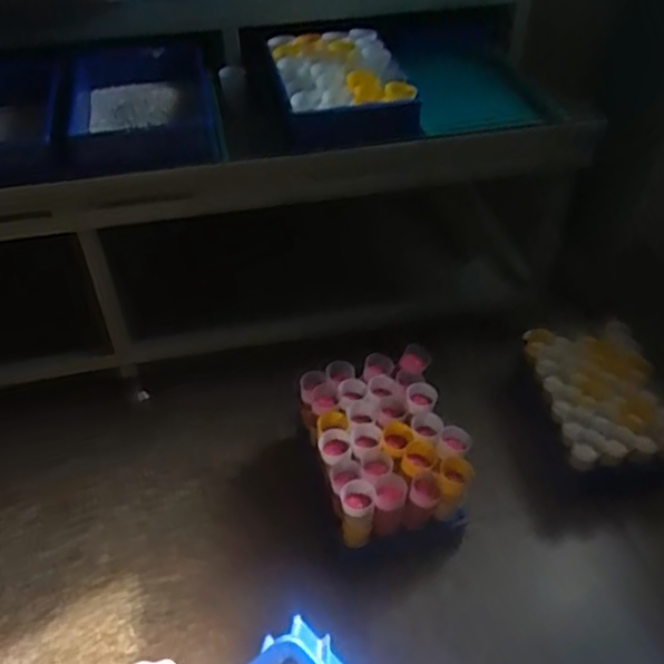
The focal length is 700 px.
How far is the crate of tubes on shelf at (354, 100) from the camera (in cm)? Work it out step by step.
Edges: (274, 88), (416, 88)
Actual size ~ 30.0 cm
Size in pixels = 416 - 274 = 142 px
Distance = focal length * actual size / size in pixels = 700 * 30.0 / 142 = 147.9 cm
